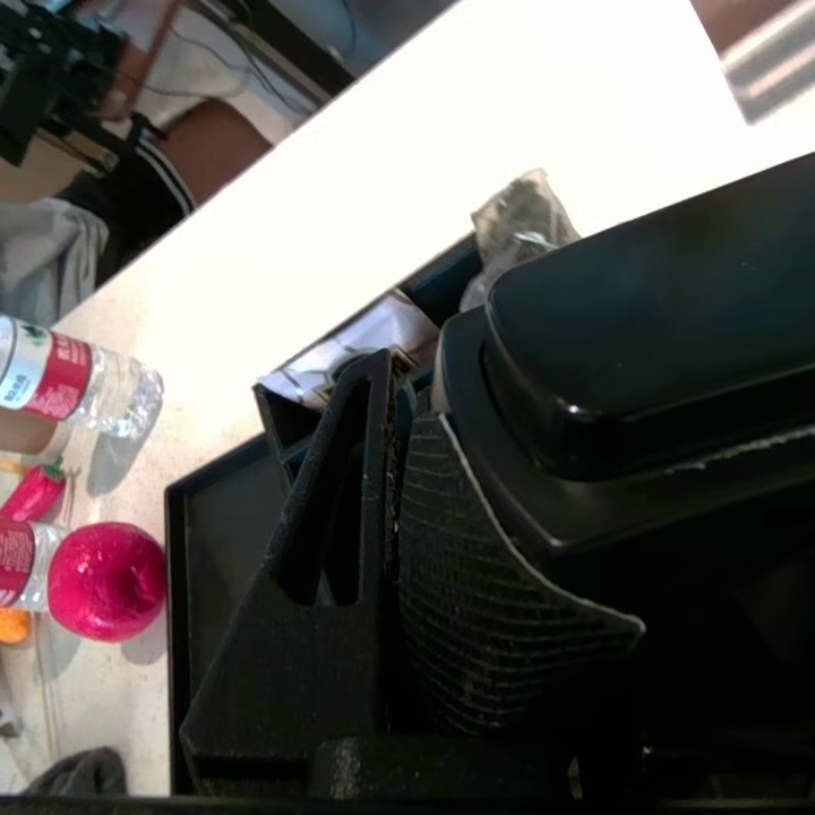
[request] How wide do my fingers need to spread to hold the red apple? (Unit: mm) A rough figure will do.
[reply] 74
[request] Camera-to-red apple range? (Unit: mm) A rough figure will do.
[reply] 468
